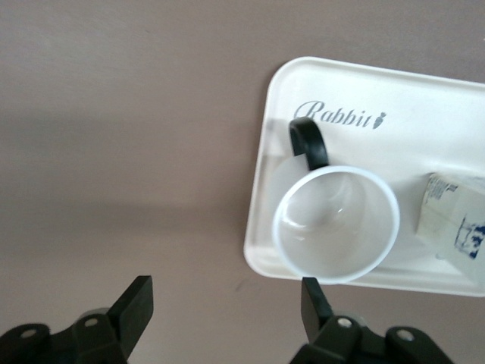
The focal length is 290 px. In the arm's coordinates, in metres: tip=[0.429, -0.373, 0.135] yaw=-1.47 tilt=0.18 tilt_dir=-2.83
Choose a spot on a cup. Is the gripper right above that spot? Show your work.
Cup: at (336, 225)
Where the gripper would land: (229, 208)
Gap right in the image ≈ 0.110 m
Gap up in the image ≈ -0.018 m
Image right, in the arm's axes = (cos(yaw), sin(yaw)) = (cos(-1.47), sin(-1.47)) = (0.101, -0.995)
Image up, in the arm's axes = (-sin(yaw), cos(yaw)) = (0.995, 0.101)
Move = gap right × image right + gap up × image up = 0.110 × (0.101, -0.995) + (-0.018) × (0.995, 0.101) = (-0.007, -0.111) m
Goal = tip + move = (0.429, -0.373) + (-0.007, -0.111) = (0.422, -0.484) m
Length of the move = √((-0.007)² + (-0.111)²) = 0.111 m
Lined up (within 0.02 m)? 0.111 ≥ 0.02, so no
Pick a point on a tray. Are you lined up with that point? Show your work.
Tray: at (402, 125)
Where the gripper would land: (229, 208)
Gap right in the image ≈ 0.171 m
Gap up in the image ≈ 0.082 m
Image right, in the arm's axes = (cos(yaw), sin(yaw)) = (cos(-1.47), sin(-1.47)) = (0.101, -0.995)
Image up, in the arm's axes = (-sin(yaw), cos(yaw)) = (0.995, 0.101)
Move = gap right × image right + gap up × image up = 0.171 × (0.101, -0.995) + 0.082 × (0.995, 0.101) = (0.099, -0.162) m
Goal = tip + move = (0.429, -0.373) + (0.099, -0.162) = (0.528, -0.535) m
Length of the move = √(0.099² + (-0.162)²) = 0.190 m
Lined up (within 0.02 m)? 0.190 ≥ 0.02, so no
